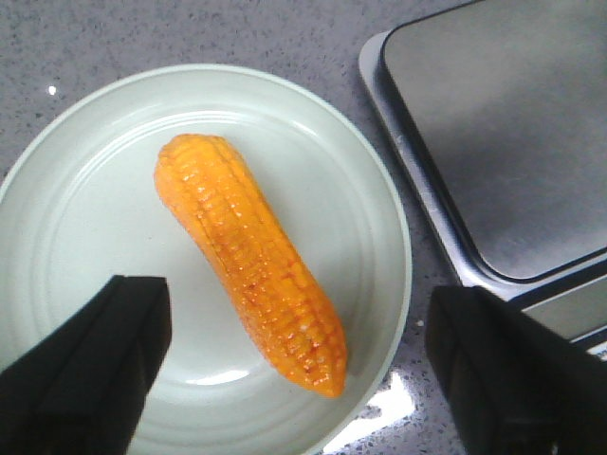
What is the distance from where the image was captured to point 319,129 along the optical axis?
0.248 meters

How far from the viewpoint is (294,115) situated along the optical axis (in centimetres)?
25.0

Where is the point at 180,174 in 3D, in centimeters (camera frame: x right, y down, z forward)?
(-5.6, -1.4, 21.0)

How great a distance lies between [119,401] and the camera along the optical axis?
7.7 centimetres

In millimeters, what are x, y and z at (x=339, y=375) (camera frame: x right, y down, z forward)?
(15, 72, 200)

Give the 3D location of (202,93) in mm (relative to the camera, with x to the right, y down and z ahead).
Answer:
(-55, -61, 250)

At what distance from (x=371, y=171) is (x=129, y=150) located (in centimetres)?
12.9

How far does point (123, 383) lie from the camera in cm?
7.9

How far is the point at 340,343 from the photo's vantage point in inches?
7.96

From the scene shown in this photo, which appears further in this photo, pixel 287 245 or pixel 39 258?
pixel 39 258

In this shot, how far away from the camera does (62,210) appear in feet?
0.786

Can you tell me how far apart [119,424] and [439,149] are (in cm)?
19.0

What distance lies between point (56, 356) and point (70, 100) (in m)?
0.226

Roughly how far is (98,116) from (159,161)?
0.055 meters

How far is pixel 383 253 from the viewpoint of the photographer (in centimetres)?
23.1

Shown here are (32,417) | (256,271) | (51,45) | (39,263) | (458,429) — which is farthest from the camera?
(51,45)

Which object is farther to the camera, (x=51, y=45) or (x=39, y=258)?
(x=51, y=45)

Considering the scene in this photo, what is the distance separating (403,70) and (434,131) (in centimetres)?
3.6

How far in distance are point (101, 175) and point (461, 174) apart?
18.4cm

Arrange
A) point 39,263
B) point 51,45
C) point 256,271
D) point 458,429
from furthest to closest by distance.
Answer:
point 51,45 > point 39,263 > point 256,271 > point 458,429

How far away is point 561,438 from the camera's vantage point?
69mm

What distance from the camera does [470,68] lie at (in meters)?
0.241

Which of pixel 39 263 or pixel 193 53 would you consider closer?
pixel 39 263
